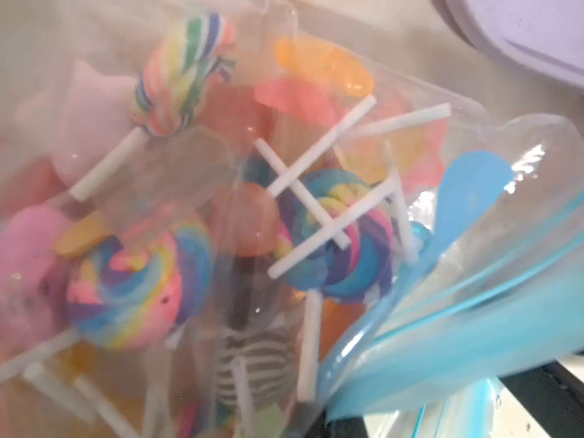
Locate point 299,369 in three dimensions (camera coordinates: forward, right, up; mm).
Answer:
(85, 2, -29)

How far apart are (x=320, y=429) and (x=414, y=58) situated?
0.088 m

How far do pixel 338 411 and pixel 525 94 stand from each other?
0.102 meters

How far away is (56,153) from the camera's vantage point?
0.083 m

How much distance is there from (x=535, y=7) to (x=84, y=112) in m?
0.126

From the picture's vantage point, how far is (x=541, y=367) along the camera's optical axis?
0.111 m

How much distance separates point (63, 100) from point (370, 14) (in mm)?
75

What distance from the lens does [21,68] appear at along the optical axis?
0.266 ft

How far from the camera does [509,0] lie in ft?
0.355

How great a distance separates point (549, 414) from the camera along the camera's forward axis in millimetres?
112

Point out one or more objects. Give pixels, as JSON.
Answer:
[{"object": "candies", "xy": [142, 291]}, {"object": "ziploc bag", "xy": [177, 186]}, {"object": "blue zip strip", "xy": [515, 307]}]

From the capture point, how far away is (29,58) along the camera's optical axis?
81mm

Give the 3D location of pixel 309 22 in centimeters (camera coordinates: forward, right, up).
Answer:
(9.5, 0.4, 4.6)

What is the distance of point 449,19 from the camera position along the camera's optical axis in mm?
105

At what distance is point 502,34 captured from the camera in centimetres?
10.9
